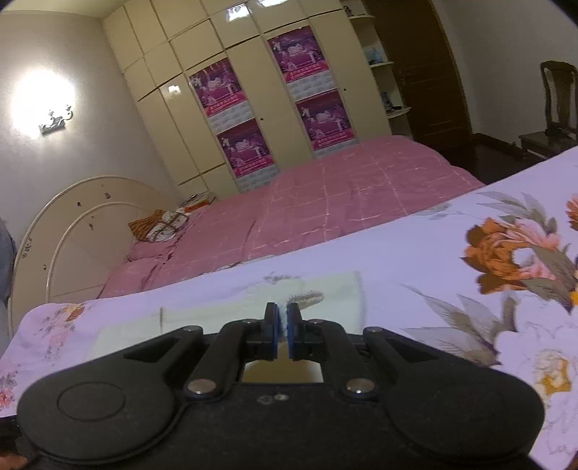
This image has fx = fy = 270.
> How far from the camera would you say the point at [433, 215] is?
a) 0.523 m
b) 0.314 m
b)
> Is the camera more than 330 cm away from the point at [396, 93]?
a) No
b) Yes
a)
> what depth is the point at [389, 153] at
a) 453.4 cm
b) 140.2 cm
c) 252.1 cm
b)
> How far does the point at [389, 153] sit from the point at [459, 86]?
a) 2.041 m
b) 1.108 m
a)
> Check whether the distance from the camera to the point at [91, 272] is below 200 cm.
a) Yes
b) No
a)
